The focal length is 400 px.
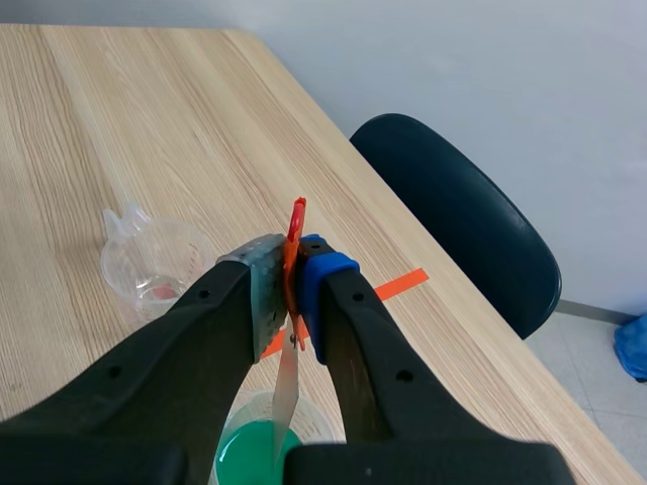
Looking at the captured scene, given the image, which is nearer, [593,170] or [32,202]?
[32,202]

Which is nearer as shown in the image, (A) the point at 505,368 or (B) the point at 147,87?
(A) the point at 505,368

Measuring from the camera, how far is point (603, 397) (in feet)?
4.767

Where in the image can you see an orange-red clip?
[295,227]

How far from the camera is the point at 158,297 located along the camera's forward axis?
0.415 m

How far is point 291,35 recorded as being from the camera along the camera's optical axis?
83.4 centimetres

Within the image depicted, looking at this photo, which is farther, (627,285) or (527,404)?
(627,285)

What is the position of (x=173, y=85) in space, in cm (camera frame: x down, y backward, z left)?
(-25.6, -64.7, 25.8)

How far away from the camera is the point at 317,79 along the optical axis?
905 mm

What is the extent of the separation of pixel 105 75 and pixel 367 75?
1.753ft

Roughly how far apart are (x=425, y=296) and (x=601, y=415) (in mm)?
1335

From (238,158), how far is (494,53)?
629 mm

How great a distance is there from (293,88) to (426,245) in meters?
0.397

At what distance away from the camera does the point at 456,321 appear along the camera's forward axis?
0.517 metres

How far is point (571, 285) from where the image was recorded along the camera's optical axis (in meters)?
1.497

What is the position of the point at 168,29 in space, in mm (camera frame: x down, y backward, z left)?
(-402, -746, 308)

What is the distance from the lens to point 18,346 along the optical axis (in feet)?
1.143

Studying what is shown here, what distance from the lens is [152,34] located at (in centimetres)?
71.9
